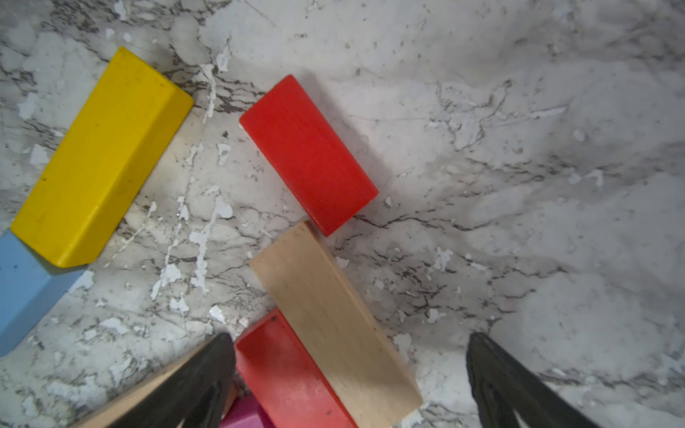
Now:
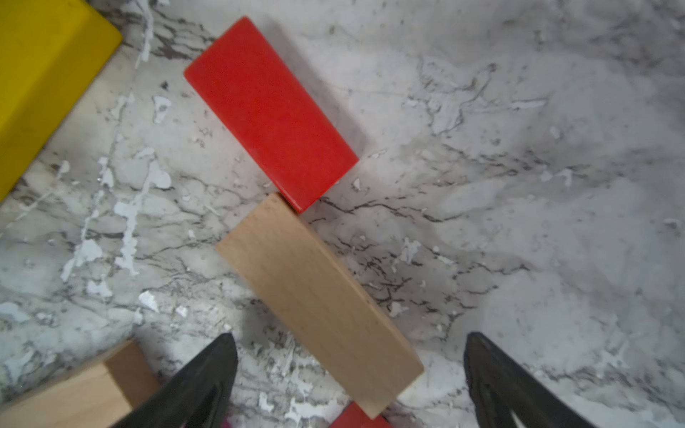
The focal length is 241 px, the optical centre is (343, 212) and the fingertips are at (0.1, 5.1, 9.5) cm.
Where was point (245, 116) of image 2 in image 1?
[286, 157]
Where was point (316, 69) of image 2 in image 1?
[346, 106]
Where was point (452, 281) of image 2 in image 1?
[487, 286]
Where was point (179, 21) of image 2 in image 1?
[235, 83]
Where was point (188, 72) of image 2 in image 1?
[243, 122]
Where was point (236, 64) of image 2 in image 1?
[283, 113]
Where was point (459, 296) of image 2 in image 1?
[496, 300]
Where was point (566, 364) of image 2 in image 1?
[621, 370]
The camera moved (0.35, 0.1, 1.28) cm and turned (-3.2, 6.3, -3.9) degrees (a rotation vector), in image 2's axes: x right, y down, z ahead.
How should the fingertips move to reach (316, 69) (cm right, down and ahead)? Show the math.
Match in image 1: (346, 106)
Lens distortion: small, but non-square pixels can throw off triangulation
Depth by eye ≈ 9.9 cm
Right of the camera ≈ -1.1 cm
Down from the camera ≈ -5.5 cm
From the fingertips = (right, down, depth) − fingertips = (-1.1, -5.5, 9.9) − (0.1, 5.1, 9.5) = (-1.2, -10.6, 0.4) cm
Is that point where the fingertips would close? no
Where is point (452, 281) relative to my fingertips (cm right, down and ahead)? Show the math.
Match in image 1: (487, 286)
Lens distortion: small
With the camera's turn undone = (487, 286) rotated by (3.2, -6.3, 3.9) degrees = (447, 276)
Disparity in x = 447 − 452 = -5 px, too small to triangulate
Depth by eye ≈ 11.0 cm
Right of the camera ≈ 4.9 cm
Down from the camera ≈ 2.9 cm
From the fingertips = (right, down, depth) − fingertips = (4.9, 2.9, 11.0) − (0.1, 5.1, 9.5) = (4.8, -2.2, 1.5) cm
Is that point where the fingertips would close? no
